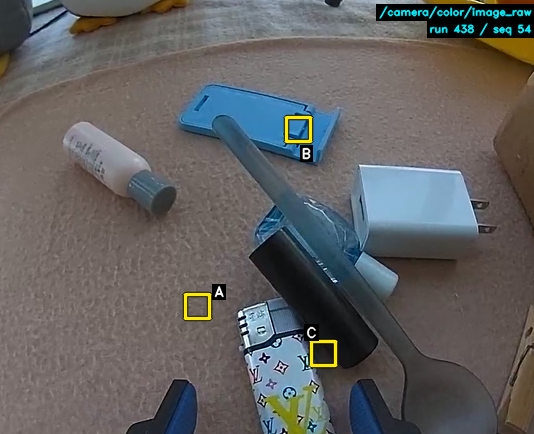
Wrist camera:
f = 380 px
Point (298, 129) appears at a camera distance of 18.3 cm.
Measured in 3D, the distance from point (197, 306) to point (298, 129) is 9.7 cm.
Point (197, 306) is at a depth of 13.8 cm.
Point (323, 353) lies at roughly 12.6 cm from the camera.
